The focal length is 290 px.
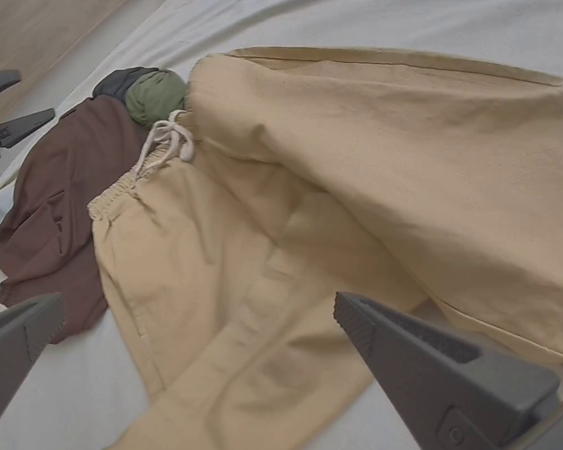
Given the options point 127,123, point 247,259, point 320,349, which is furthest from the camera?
point 127,123

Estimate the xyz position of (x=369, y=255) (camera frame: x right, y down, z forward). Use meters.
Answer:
(0.055, 0.020, 0.185)

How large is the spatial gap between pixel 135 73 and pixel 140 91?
2.97 inches

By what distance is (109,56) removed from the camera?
631 mm

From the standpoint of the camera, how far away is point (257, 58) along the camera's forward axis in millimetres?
352

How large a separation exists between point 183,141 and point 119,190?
9.9 centimetres

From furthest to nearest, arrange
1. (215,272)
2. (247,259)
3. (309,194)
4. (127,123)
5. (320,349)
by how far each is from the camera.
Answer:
(127,123), (215,272), (247,259), (309,194), (320,349)

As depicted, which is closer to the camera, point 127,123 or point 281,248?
point 281,248

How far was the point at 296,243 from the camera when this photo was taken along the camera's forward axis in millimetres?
202

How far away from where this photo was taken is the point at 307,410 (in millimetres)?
164

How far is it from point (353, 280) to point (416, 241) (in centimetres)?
5.3

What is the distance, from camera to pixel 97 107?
381 millimetres

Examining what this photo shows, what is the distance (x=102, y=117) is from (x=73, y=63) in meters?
0.58

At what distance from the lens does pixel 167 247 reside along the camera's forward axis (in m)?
0.26

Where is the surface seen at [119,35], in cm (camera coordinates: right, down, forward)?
(-55.9, -66.8, 76.6)

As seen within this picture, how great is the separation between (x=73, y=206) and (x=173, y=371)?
245 millimetres

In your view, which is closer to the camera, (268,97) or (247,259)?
(247,259)

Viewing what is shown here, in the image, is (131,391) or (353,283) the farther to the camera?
(131,391)

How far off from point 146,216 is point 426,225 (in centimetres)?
26.0

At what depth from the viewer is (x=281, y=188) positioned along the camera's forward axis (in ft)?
0.70

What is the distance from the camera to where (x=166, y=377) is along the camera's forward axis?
0.21 m

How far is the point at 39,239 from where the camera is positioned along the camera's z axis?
307 mm

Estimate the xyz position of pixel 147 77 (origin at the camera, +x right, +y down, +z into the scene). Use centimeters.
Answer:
(-21.0, -23.5, 38.7)
